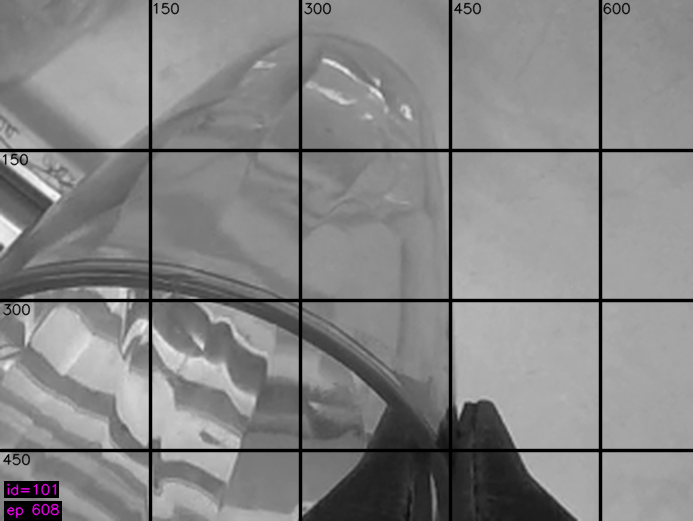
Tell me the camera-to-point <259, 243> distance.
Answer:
136 mm, roughly.
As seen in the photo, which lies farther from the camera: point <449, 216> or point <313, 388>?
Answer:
Point <449, 216> is deeper.
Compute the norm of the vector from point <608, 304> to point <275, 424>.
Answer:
Just about 133 mm.
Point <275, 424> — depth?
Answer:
Depth: 183 mm.
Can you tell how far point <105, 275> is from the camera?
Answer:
Maybe 117 mm.
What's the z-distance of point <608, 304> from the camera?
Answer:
About 272 mm from the camera.
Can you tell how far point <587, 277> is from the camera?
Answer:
It's about 270 mm away.
